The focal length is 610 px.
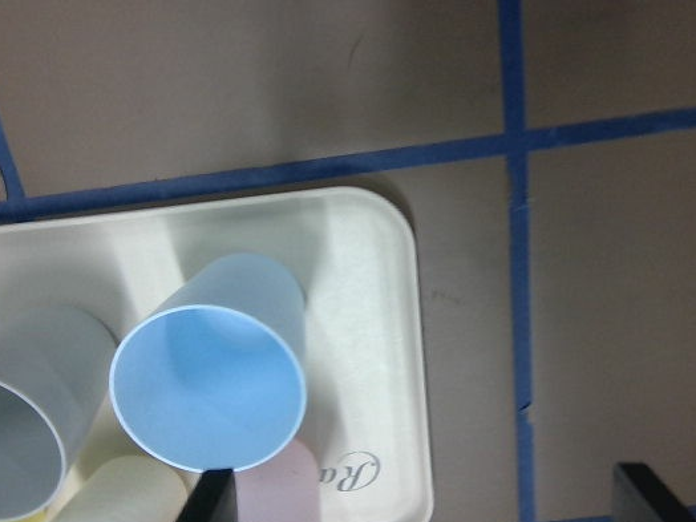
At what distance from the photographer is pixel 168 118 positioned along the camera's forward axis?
0.30 metres

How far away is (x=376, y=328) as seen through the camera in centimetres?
33.3

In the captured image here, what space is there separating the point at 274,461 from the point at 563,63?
248 millimetres

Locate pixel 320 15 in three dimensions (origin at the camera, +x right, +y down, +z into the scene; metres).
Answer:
(-0.012, -0.111, 0.278)

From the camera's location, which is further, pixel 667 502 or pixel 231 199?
pixel 231 199

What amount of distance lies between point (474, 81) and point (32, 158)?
218 mm

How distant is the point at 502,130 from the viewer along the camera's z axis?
0.29m

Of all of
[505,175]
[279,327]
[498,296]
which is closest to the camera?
[279,327]

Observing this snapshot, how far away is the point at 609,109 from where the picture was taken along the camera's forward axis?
0.941 ft

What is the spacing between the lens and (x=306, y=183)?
1.008 feet

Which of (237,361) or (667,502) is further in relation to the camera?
(237,361)

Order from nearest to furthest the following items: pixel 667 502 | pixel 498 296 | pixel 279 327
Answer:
pixel 667 502 → pixel 279 327 → pixel 498 296

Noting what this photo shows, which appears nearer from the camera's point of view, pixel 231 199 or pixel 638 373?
pixel 231 199

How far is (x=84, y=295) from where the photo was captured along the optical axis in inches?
13.01

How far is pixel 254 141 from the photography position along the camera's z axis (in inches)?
11.83

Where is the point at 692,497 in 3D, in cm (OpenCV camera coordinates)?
(21.3, 14.6, 37.1)

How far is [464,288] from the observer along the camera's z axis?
32.5cm

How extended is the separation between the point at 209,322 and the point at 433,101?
0.16m

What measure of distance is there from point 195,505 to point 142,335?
14.8 cm

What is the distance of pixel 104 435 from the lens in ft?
1.17

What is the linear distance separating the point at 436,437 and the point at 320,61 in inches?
8.70

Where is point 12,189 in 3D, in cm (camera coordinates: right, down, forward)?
(-16.7, -3.6, 31.4)

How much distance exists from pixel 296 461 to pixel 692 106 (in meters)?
0.27
